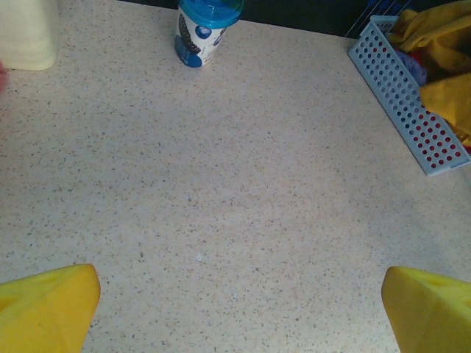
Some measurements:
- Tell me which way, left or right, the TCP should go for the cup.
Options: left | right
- left
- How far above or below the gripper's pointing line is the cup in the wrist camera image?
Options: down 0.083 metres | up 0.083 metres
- up 0.083 metres
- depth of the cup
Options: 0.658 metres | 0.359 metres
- 0.359 metres
